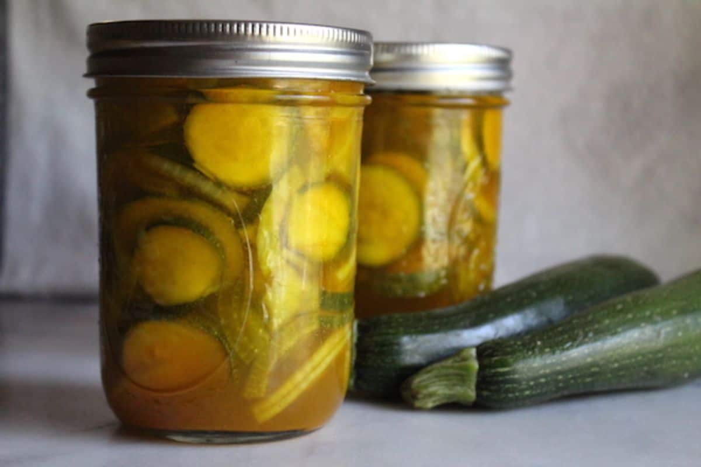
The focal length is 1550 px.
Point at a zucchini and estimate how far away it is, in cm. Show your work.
Location: (486, 319)
Opposite edges: (355, 365), (644, 266)
Apparent size = sqrt((644 - 355)^2 + (365 - 266)^2) = 305 px
Real size ≈ 11.2 cm
Depth = focal length * real size / apparent size = 1550 * 11.2 / 305 = 56.9 cm
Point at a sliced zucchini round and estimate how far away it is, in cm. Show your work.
Location: (179, 216)
Opposite edges: (116, 220), (242, 249)
Apparent size = sqrt((242 - 116)^2 + (249 - 220)^2) = 129 px
Real size ≈ 4.0 cm
Depth = focal length * real size / apparent size = 1550 * 4.0 / 129 = 48.1 cm
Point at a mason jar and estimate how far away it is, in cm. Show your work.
Location: (226, 220)
Opposite edges: (223, 441), (230, 21)
Apparent size = sqrt((230 - 223)^2 + (441 - 21)^2) = 420 px
Real size ≈ 13.1 cm
Depth = focal length * real size / apparent size = 1550 * 13.1 / 420 = 48.3 cm
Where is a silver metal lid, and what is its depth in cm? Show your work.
Location: (228, 49)
Opposite edges: (87, 46), (371, 53)
Apparent size = sqrt((371 - 87)^2 + (53 - 46)^2) = 284 px
Real size ≈ 8.6 cm
Depth = focal length * real size / apparent size = 1550 * 8.6 / 284 = 46.9 cm
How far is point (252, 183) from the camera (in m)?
0.472
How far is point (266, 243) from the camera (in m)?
0.477
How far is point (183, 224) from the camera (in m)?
0.475
